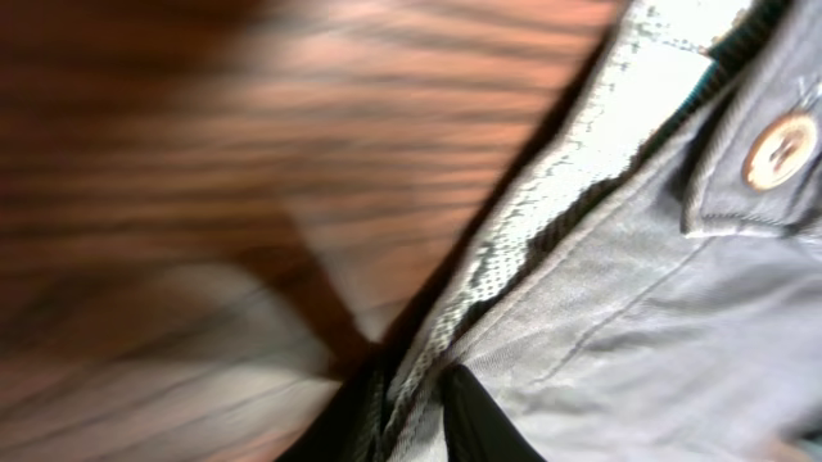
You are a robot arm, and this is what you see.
Project the fingertip-to-stitched grey cloth at <644, 353> vector onto the approach axis: how long is it?
=> The approach depth from the fingertips to the stitched grey cloth at <644, 353> is about 3.6cm.
How far away along the pointing direction is the small shiny button at <786, 141> from the gripper fingertips?
=> In the pointing direction, the distance still to close between the jaws and the small shiny button at <786, 141> is 2.6cm.
The stitched grey cloth at <644, 353>: left or right of the hand?
=> Compared with the jaws, the stitched grey cloth at <644, 353> is off to the right.
